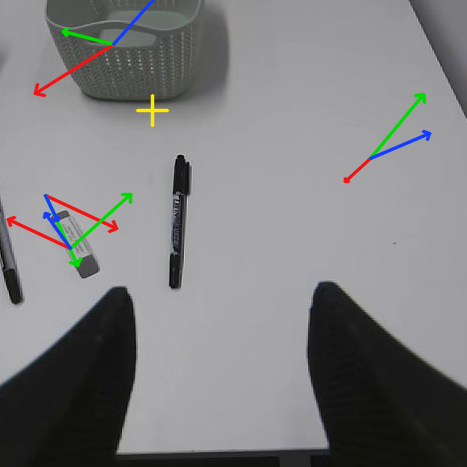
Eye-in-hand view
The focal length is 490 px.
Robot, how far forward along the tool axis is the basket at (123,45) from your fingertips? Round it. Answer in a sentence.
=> For the fingertips to be even with the basket at (123,45), the arm must advance 39 centimeters.
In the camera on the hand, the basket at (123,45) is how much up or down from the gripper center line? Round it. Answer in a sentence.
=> In the wrist view, the vertical jog that puts the tool tip in line with the basket at (123,45) is 3 centimeters up.
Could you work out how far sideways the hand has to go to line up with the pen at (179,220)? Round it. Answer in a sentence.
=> Seen from the wrist camera, the pen at (179,220) is offset from the fingertips by 3 centimeters left.
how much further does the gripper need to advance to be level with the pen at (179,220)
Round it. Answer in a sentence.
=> The forward offset of the pen at (179,220) from the gripper's fingertips along the gripper's pointing direction is 27 centimeters.
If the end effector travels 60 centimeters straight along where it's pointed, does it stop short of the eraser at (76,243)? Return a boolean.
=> false
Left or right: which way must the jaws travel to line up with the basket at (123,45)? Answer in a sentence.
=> To center on the basket at (123,45), the arm must translate left.
